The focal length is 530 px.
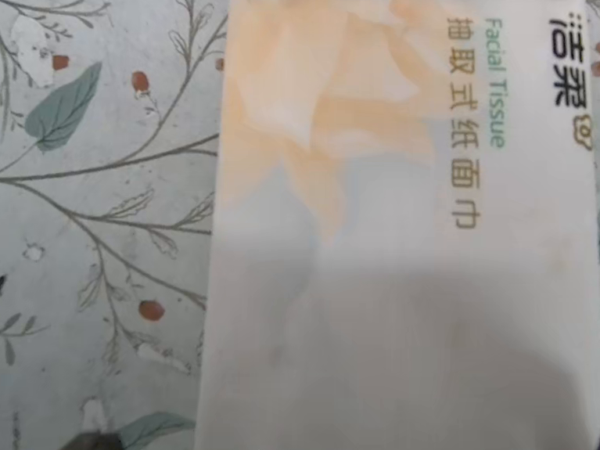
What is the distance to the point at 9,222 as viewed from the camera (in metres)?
0.185

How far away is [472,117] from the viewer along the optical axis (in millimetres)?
120

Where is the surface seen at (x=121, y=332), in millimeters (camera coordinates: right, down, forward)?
(-53, 30, 175)

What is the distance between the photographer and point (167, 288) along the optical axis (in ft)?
0.572

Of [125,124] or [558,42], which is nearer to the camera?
[558,42]

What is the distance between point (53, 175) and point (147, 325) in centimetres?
5.7

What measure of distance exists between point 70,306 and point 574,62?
6.34 inches

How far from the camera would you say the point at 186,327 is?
172 mm

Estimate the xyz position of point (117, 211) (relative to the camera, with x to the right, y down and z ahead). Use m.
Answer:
(-0.057, -0.005, 0.180)

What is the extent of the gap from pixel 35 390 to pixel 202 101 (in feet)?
0.316

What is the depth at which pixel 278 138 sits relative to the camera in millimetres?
127

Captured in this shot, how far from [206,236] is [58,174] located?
0.053m

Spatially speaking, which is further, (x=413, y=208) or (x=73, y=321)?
(x=73, y=321)

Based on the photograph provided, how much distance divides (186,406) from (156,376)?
1.3cm

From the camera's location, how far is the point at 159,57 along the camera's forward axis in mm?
183

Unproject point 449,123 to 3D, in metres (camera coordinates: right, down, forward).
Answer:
(0.036, -0.023, 0.121)

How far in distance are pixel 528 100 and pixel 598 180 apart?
0.056 metres

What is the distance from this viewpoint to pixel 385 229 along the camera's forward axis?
121mm

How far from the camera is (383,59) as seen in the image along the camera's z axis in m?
0.126

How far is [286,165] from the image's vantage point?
12.6 cm
